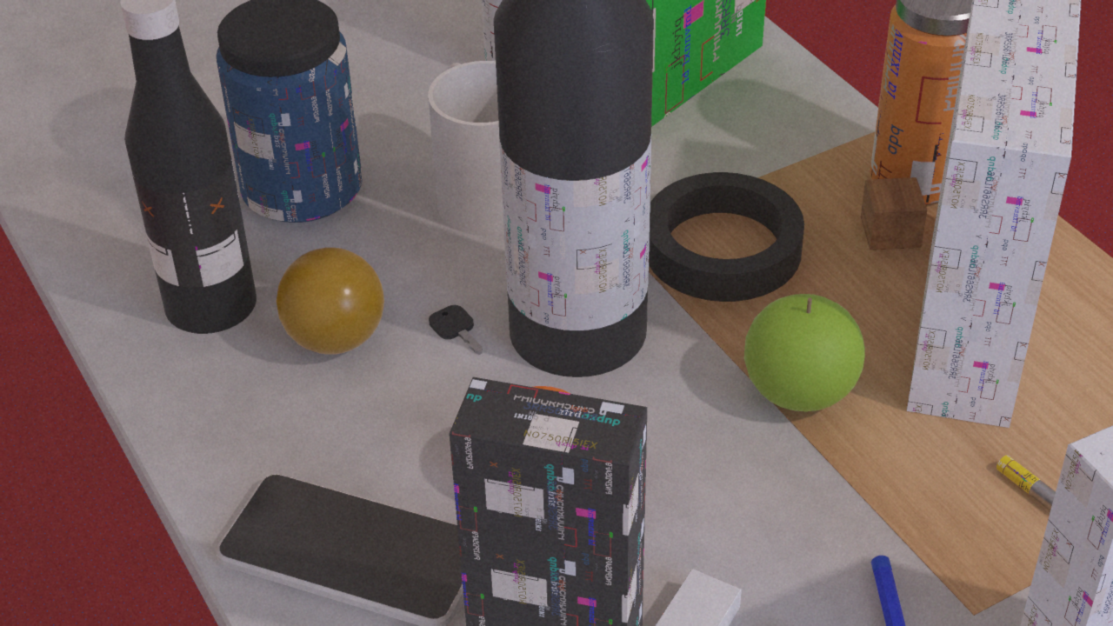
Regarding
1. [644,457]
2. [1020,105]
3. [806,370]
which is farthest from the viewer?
[806,370]

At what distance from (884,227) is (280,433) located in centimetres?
41.6

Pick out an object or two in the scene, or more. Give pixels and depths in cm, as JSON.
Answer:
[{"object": "block", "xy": [893, 213], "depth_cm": 113.7}, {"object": "key", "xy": [455, 325], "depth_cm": 110.9}]

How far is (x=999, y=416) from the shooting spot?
1.033 meters

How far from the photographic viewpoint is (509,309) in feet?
3.551

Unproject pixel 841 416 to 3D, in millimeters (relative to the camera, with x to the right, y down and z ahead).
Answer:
(172, 62, 1048)

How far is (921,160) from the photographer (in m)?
1.160

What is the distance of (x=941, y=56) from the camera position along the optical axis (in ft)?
3.622

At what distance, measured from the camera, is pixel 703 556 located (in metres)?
0.972

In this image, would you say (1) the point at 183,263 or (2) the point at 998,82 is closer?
(2) the point at 998,82

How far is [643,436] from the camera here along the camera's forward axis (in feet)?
2.675

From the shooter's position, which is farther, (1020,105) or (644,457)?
(1020,105)

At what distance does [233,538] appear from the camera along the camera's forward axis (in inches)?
38.46

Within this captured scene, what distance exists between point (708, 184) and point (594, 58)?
0.273 meters

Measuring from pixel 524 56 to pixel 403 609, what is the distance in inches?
12.00

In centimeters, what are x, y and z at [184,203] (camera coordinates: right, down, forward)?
(-22.3, -6.5, 104.1)

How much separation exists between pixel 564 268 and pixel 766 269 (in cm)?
16.1

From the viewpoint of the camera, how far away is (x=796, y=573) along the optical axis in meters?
0.961
